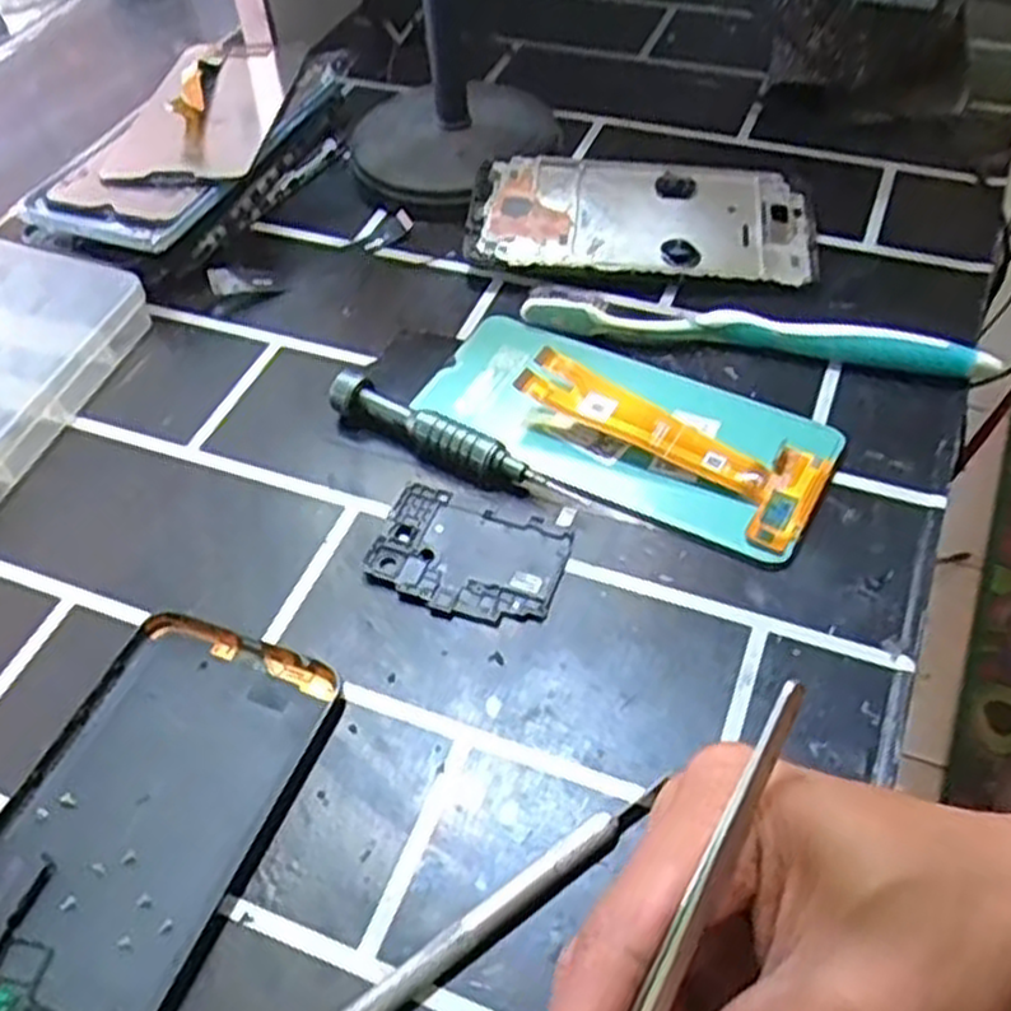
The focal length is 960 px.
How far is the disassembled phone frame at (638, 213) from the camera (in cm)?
43.4
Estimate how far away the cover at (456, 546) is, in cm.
33.6
